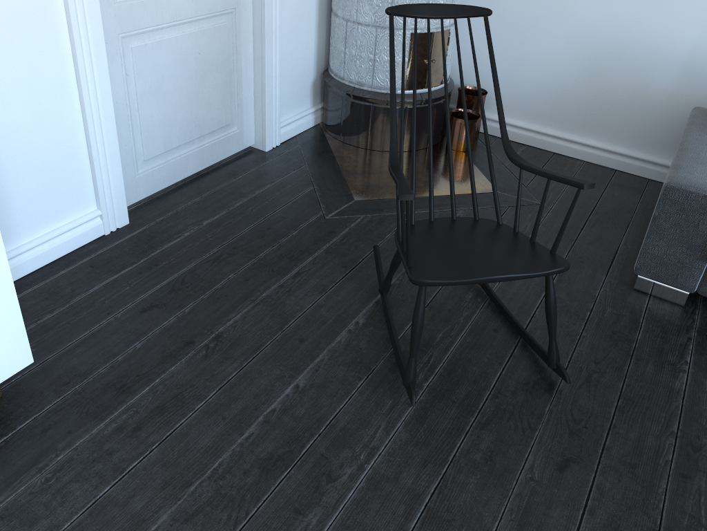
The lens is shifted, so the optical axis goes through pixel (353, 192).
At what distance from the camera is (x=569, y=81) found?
133 inches

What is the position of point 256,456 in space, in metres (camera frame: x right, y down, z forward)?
(-0.26, 0.71, 1.65)

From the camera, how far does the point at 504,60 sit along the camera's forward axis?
11.5 ft

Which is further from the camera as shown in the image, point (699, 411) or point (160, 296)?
point (160, 296)

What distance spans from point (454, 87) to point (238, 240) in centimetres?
184

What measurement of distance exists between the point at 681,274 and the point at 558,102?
4.67 ft

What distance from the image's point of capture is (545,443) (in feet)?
5.73

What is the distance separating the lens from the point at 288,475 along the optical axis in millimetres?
1605

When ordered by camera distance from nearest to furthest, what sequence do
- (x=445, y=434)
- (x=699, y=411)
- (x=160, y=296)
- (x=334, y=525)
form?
(x=334, y=525)
(x=445, y=434)
(x=699, y=411)
(x=160, y=296)

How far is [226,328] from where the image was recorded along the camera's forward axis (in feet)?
6.81

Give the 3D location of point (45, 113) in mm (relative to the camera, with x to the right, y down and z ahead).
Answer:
(-1088, -281, 2146)

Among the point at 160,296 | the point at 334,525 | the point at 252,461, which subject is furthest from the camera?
the point at 160,296

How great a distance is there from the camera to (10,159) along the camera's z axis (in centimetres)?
209

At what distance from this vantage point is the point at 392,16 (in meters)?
2.05

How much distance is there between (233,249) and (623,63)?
2.22 meters

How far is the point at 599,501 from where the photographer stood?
1.59 metres

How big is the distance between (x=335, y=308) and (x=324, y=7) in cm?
190

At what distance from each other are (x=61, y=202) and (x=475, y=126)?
2.15 m

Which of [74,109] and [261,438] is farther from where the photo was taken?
[74,109]

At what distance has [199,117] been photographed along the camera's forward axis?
2.90 m

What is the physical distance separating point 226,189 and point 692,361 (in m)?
2.05

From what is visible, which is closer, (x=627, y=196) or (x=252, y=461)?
(x=252, y=461)

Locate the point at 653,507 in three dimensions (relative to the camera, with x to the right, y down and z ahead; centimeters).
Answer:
(79, 82, 159)
